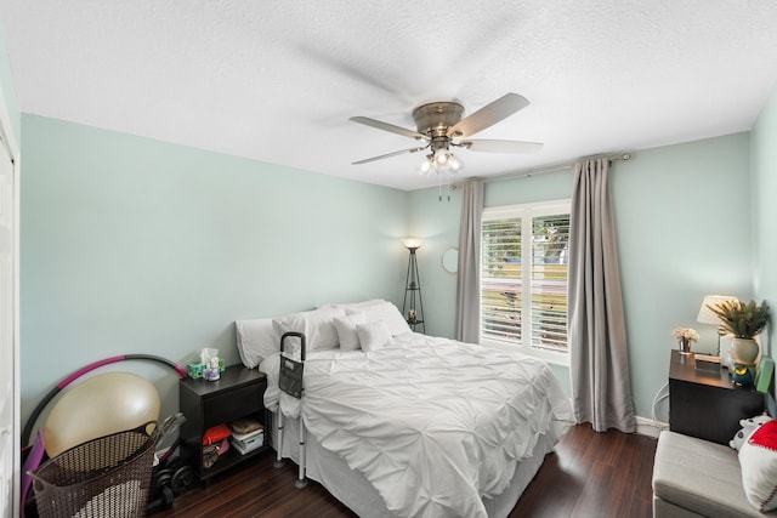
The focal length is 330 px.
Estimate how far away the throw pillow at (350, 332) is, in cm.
304.9
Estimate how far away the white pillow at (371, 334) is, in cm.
304.7
